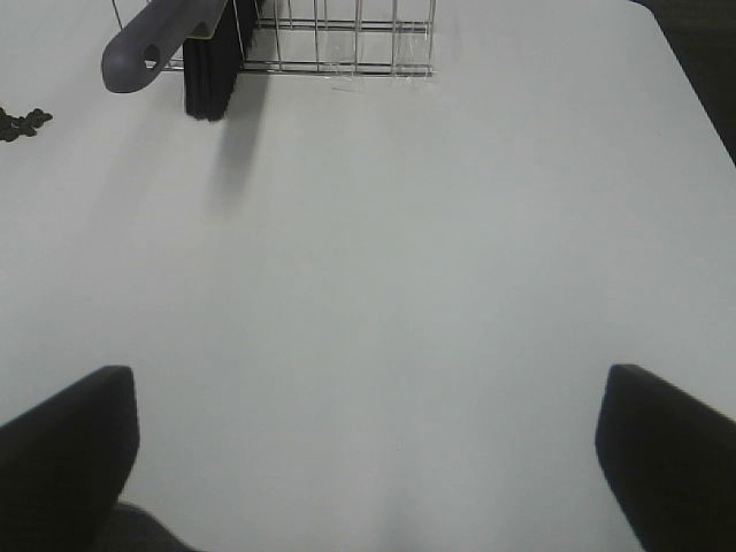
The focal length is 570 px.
Query: depth check: the spot at (221,99) vs the spot at (197,378), which is farther
Result: spot at (221,99)
Query: The spot at (41,235) and the spot at (560,73): which one is nearer to the camera?
Result: spot at (41,235)
Query: Could you work out the distance between the spot at (221,99) and the spot at (178,143), in cm? No need to be exact. Just the number.
Result: 6
Query: The spot at (369,213) and the spot at (8,116): distance, in cm? No need to be exact. Just the number.
Result: 34
Query: Range to the spot at (369,213), in cm? No need to be exact. Just the number.
Result: 46
Query: How far is the spot at (178,143) from me, looking through this camera, in cm? No need to be exact. Just the number.
Result: 50
Query: Is the camera more than 20 cm away from the spot at (8,116)? True or false?
Result: True.
Query: How far is the spot at (41,235) from the spot at (560,73), in cm? No need to be exact. Just the number.
Result: 49
